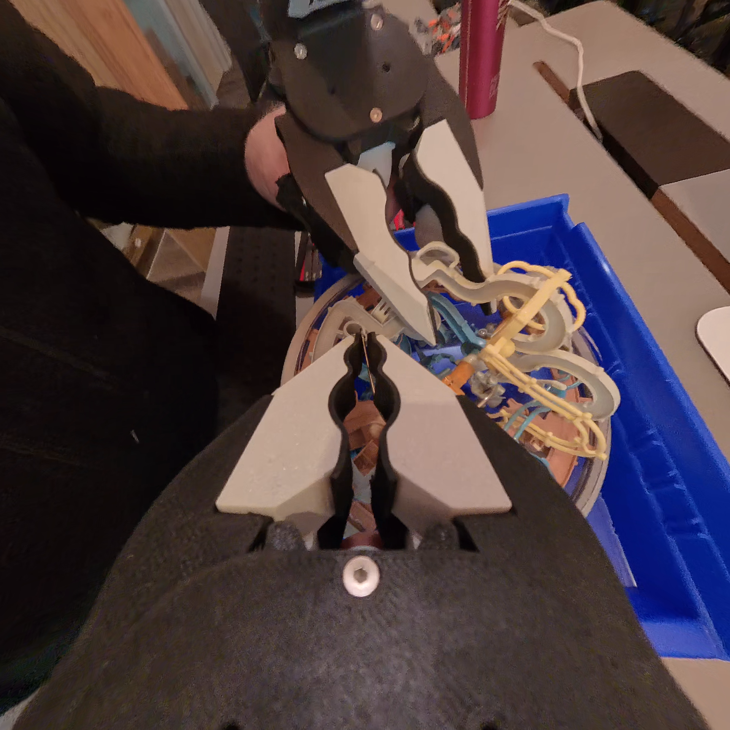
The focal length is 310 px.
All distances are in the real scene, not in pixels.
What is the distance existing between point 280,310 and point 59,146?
0.733 feet

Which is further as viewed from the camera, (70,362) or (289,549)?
(70,362)

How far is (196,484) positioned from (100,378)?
0.186 metres

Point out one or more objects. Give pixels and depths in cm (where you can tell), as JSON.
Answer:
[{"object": "wavy grey track", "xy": [509, 288], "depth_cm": 15.0}, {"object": "magenta bottle", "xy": [482, 59], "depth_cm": 43.4}, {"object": "thin metal wire", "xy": [367, 362]}]

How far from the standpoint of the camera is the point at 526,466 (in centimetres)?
7.3

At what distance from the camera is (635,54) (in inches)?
18.91

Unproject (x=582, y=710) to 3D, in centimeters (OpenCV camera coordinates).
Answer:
(2.7, 4.2, 3.8)

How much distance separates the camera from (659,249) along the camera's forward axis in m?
0.316

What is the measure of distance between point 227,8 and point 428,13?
1339 mm

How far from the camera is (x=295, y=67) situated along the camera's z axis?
141 mm

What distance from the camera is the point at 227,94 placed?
3540 mm

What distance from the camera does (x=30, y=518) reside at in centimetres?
15.8

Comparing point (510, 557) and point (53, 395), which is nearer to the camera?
point (510, 557)

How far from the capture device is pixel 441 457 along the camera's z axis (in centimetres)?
7.5

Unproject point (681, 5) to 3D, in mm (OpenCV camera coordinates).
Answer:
(2126, -2418, 2060)

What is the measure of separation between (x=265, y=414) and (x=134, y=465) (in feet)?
0.632

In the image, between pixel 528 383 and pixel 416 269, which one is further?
pixel 416 269

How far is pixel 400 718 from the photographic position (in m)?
0.037
